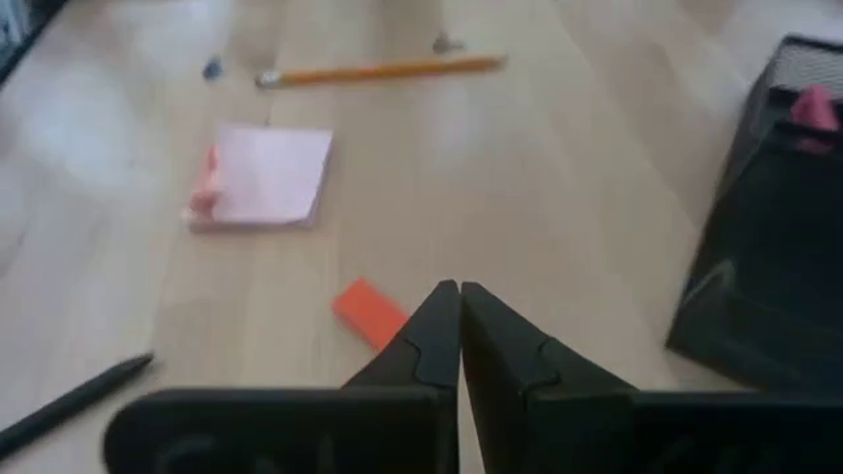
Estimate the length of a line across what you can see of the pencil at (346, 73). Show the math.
Actual size: about 19.0 cm
Opposite edges: (256, 80), (505, 61)
Size in the image = sqrt((505 - 256)^2 + (80 - 61)^2) = 250 px
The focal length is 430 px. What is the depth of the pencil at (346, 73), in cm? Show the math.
Distance from the camera = focal length * actual size / size in the image = 430 * 19.0 / 250 = 32.7 cm
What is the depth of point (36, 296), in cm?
22.7
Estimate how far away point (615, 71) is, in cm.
30.3
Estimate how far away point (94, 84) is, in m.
0.34
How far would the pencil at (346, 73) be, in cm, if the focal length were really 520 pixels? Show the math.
Distance from the camera = focal length * actual size / size in the image = 520 * 19.0 / 250 = 39.5 cm
